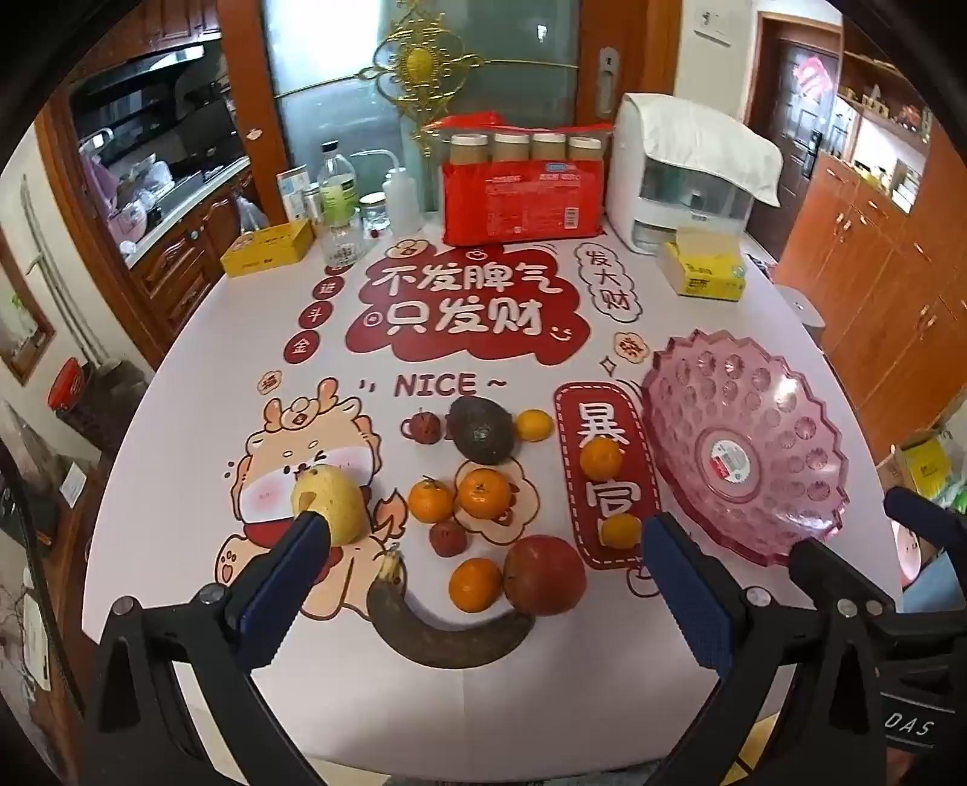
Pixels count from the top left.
Should I advise someone starting from the yellow pear to search to the left in the image for the dark avocado? -> no
If you faced the camera, which of your ears, right or left, would be farther from the pink plastic fruit bowl at pixel [750, 459]? -> right
Viewed in portrait after a clockwise quarter-turn, does the cloth at pixel [686, 135] lie toward the top or bottom? -> bottom
If the frame stays fixed, which way must the picture move to put the yellow pear in the centre, right or left? -> right
Suppose the image is rotated 180 degrees. Which of the dark avocado or the overripe brown banana would end up nearer the top edge? -> the overripe brown banana
With x growing to the right, is centre_x minus the cloth at pixel [686, 135]'s x less than zero? -> yes
